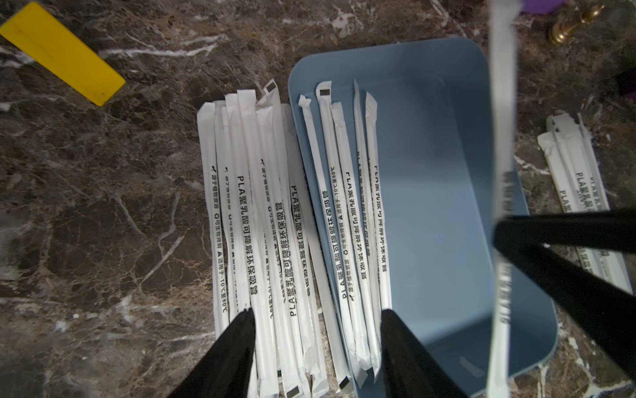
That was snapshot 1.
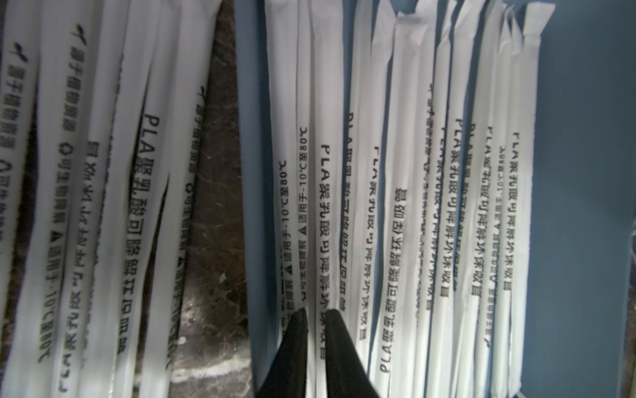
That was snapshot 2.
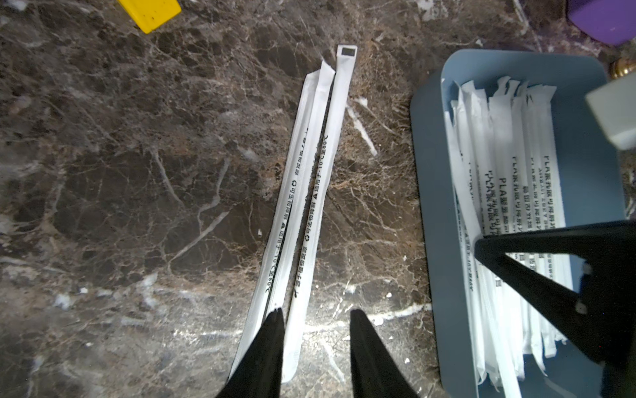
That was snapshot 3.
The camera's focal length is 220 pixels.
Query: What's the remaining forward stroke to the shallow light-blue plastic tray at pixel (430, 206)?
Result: About 9.0cm along the axis.
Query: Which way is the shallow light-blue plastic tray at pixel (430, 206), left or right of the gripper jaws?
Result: Right for the shallow light-blue plastic tray at pixel (430, 206).
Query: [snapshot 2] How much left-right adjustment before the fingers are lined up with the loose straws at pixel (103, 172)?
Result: Something like 8.0cm to the left.
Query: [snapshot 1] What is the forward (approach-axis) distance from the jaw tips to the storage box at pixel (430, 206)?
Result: 12.8cm in the pointing direction.
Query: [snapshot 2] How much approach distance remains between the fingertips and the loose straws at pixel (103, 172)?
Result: That'd be 1.7cm.
